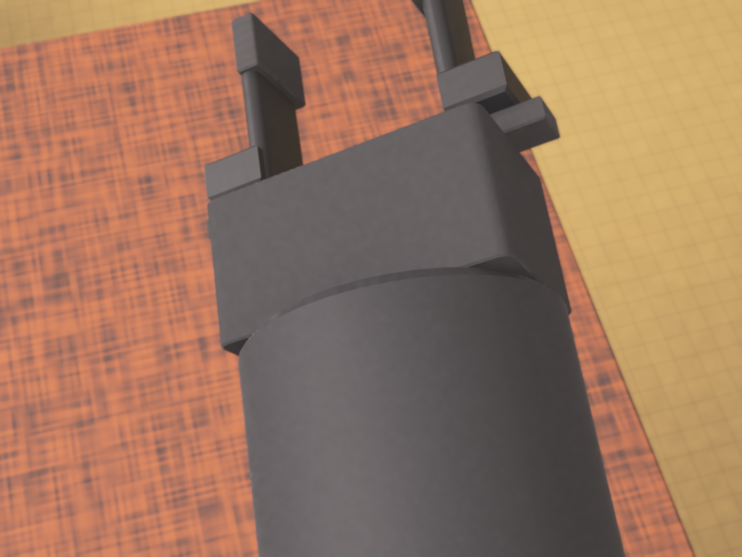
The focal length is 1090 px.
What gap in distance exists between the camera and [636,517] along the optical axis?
1.601 feet

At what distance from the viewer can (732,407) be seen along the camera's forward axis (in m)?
1.277

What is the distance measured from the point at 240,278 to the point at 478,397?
0.066m

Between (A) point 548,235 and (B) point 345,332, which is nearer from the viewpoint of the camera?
(B) point 345,332

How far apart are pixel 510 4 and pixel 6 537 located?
1.259 metres

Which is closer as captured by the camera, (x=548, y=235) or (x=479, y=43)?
(x=548, y=235)

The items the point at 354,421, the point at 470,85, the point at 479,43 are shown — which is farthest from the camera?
the point at 479,43

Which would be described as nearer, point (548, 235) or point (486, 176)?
point (486, 176)

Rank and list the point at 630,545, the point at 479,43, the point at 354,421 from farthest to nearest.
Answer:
the point at 479,43 → the point at 630,545 → the point at 354,421

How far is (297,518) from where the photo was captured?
20.4cm

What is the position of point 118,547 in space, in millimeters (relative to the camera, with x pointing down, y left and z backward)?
(118, 111, -477)

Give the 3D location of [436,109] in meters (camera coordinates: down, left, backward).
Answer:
(-0.093, -0.036, -0.595)

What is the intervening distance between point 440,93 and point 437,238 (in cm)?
4.0

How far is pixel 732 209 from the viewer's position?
1410 mm

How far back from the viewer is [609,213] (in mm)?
1404

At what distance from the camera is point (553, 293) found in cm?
22.8

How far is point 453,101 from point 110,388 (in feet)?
1.049

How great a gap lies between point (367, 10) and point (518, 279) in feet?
1.441

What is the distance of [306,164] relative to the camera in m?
0.241

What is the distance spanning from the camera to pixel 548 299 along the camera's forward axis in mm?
224

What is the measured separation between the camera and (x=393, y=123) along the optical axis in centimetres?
59.0

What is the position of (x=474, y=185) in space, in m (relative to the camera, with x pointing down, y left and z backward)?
(-0.019, -0.021, -0.221)

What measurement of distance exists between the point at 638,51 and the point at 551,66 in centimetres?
12.8
